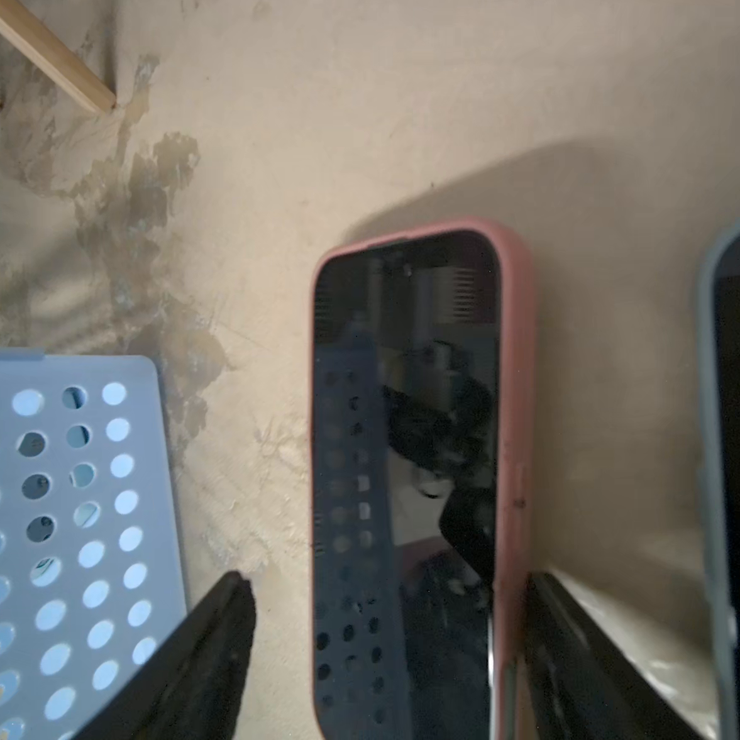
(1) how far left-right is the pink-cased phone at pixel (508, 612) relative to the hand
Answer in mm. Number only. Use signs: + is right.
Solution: 26
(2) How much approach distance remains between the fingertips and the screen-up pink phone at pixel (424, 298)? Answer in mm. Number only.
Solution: 40
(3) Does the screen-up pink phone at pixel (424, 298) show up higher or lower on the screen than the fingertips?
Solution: higher
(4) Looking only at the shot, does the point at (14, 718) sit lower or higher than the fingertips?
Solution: lower
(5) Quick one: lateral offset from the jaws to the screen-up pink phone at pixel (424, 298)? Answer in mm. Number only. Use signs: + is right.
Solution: 9
